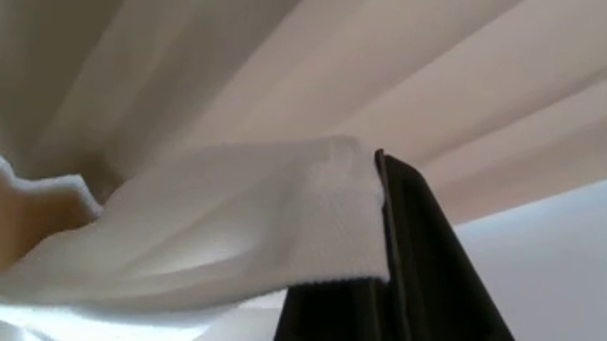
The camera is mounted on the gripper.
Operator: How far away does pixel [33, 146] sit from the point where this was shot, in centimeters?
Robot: Depth: 110.2 cm.
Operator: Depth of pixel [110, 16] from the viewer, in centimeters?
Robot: The depth is 72.0 cm.
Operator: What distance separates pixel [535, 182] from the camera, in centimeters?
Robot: 97.2 cm or so.
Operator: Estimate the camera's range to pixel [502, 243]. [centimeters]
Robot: 104.7 cm, roughly.
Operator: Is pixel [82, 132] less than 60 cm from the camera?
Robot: No.
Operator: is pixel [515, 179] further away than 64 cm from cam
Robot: Yes.
